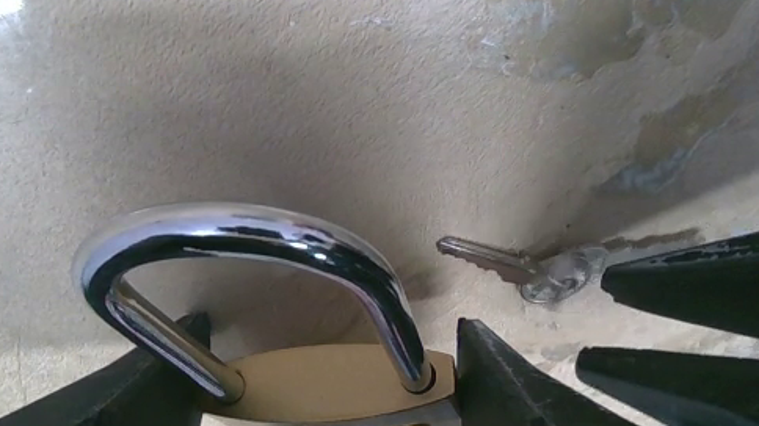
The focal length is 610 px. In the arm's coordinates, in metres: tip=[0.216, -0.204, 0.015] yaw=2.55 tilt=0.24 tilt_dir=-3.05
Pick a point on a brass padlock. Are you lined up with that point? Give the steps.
Brass padlock: at (331, 397)
Spot straight below the gripper: (330, 329)
Gap right in the image ≈ -0.004 m
Gap up in the image ≈ 0.006 m, ignoring height (the point only appears below the landing spot because of the viewpoint)
Image right, in the arm's axes = (cos(yaw), sin(yaw)) = (cos(2.55), sin(2.55)) = (-0.830, 0.558)
Image up, in the arm's axes = (-sin(yaw), cos(yaw)) = (-0.558, -0.830)
Move = gap right × image right + gap up × image up = -0.004 × (-0.830, 0.558) + 0.006 × (-0.558, -0.830) = (0.000, -0.007) m
Goal = tip + move = (0.216, -0.204) + (0.000, -0.007) = (0.216, -0.211) m
Length of the move = √(0.000² + (-0.007)²) = 0.007 m
Lined up (within 0.02 m)? 0.007 < 0.02, so yes
